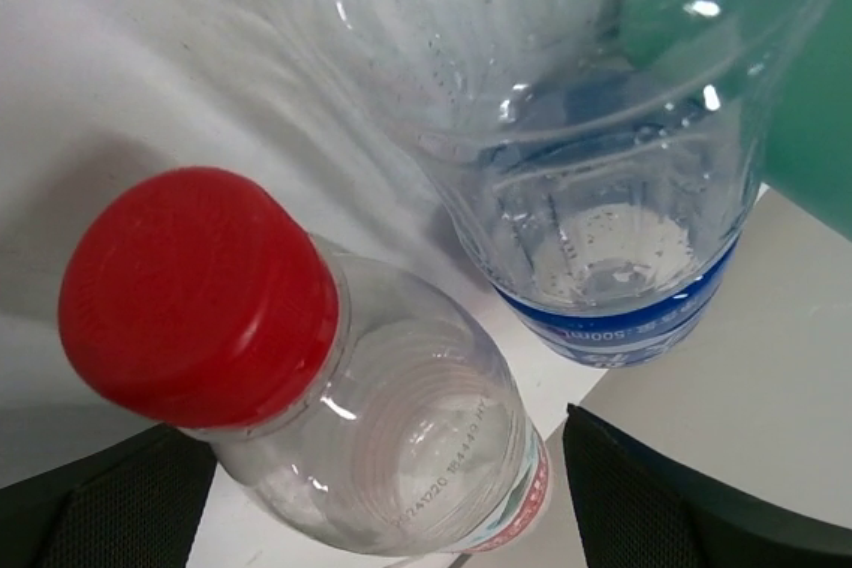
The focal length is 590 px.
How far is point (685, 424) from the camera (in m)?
0.52
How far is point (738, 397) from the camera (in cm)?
49.8
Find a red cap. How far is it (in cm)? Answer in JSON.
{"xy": [199, 298], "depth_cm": 6.5}
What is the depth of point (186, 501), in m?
0.13
